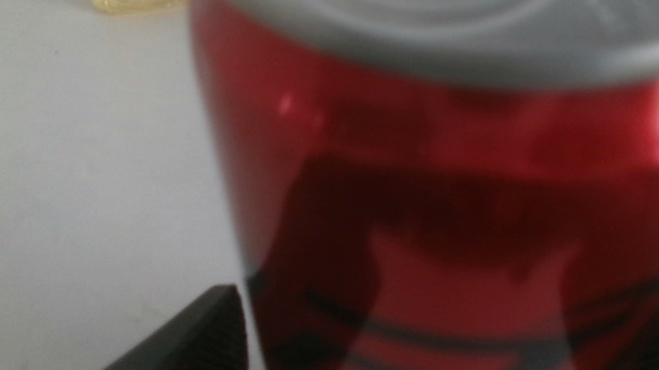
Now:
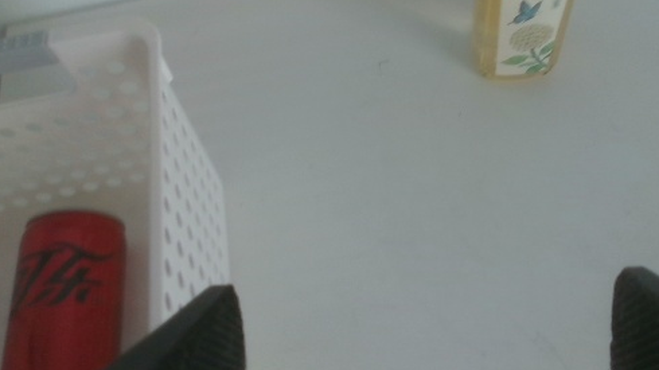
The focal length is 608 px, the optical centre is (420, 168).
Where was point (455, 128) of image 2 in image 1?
[47, 65]
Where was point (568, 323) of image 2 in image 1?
[189, 273]
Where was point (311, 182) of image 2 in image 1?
out of view
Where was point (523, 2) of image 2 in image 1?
out of view
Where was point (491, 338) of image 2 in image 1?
[33, 323]
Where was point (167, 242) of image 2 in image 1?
out of view
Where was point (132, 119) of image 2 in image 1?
out of view
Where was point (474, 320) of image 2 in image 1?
[4, 302]
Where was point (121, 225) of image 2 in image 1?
out of view
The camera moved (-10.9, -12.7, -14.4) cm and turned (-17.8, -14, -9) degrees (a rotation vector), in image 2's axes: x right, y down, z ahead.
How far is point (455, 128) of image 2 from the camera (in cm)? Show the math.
Same point in image 1: (47, 65)
Lens distortion: small
With the camera's turn undone = (47, 65) rotated by (17.8, 14, 9) degrees = (233, -172)
Shift in y = -172 − 128 = -300 px
Pixels from centre = -172 − 168 = -340 px
Depth = (focal length × move down − pixels from centre × move ahead) / shift = (608 × (-12.7) − (-340) × (-14.4)) / (-300) = (-7721.6 − 4896) / (-300) = -12617.6 / (-300) = 42.1 cm
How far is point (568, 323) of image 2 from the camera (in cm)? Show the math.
Same point in image 1: (189, 273)
Lens distortion: small
With the camera's turn undone = (189, 273) rotated by (17.8, 14, 9) degrees = (349, 58)
Shift in y = 58 − 323 = -265 px
Pixels from centre = 58 − 168 = -110 px
Depth = (focal length × move down − pixels from centre × move ahead) / shift = (608 × (-12.7) − (-110) × (-14.4)) / (-265) = (-7721.6 − 1584) / (-265) = -9305.6 / (-265) = 35.1 cm
